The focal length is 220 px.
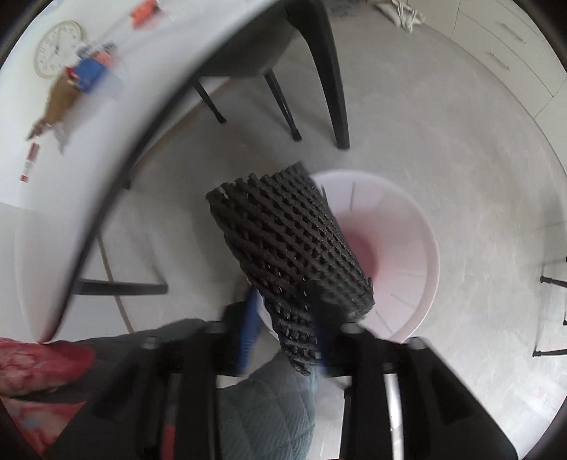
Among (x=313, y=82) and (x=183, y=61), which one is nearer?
(x=183, y=61)

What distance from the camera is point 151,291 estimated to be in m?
0.82

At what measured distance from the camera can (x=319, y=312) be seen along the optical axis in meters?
0.09

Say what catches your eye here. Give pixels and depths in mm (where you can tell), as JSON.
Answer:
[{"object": "black foam net sleeve", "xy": [284, 241]}, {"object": "pale round bin", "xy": [408, 248], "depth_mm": 312}, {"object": "dark chair", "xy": [319, 71], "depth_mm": 415}]

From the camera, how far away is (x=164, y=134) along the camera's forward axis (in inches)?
42.57

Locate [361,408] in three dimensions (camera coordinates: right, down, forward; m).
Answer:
(0.021, 0.047, 0.041)

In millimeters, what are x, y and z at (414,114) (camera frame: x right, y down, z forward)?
(590, -537, 748)

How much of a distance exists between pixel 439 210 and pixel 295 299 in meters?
0.83

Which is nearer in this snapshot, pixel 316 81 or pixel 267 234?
pixel 267 234

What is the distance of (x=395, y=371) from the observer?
60 mm

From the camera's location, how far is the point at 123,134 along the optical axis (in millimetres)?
93

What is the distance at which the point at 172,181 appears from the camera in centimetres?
99.8

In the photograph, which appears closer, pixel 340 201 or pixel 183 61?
pixel 183 61

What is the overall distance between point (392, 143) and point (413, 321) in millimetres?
761

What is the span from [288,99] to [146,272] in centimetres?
112.2

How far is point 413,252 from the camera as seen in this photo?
0.29 m

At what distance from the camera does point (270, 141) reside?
891mm

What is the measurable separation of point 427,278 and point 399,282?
10.0 centimetres
